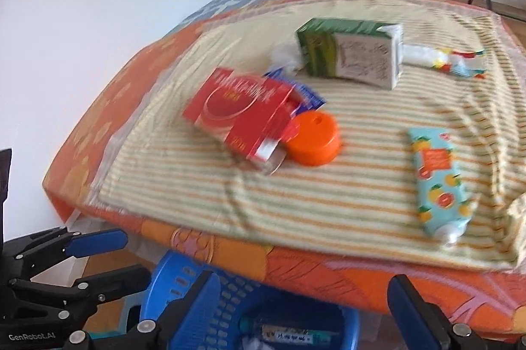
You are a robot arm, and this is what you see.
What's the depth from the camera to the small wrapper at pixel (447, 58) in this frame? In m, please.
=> About 0.245 m.
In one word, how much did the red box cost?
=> Unknown
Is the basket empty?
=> No, there are some items inside it.
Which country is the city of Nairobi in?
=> Nairobi is in Kenya.
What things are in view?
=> A red box, a green and white box, an orange lid, a fruit-patterned tube, another tube, a blue wrapper, a striped cloth on a table, a blue basket with items in it, and black and blue gripper fingers.
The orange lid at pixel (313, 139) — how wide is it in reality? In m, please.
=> About 0.047 m.
